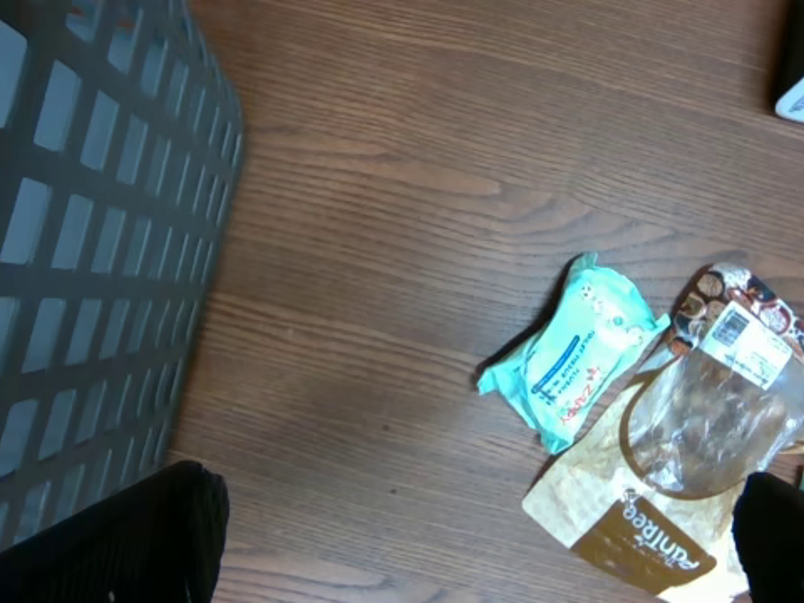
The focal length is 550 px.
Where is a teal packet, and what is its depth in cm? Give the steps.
Location: (550, 377)
Edge pixels: (521, 416), (630, 282)
Span in pixels = √((630 − 521)² + (416 − 282)²) = 173 px
True span ≈ 11.6 cm
Depth = focal length × true span / span in pixels = 550 × 11.6 / 173 = 36.9 cm
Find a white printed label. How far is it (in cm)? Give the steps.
Location: (739, 342)
Edge pixels: (732, 369), (763, 325)
Span in pixels = √((763 − 732)² + (369 − 325)²) = 54 px
True span ≈ 3.6 cm
Depth = focal length × true span / span in pixels = 550 × 3.6 / 54 = 36.7 cm
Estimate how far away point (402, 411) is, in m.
0.378
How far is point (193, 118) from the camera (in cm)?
26.5
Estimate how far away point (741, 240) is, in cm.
39.7
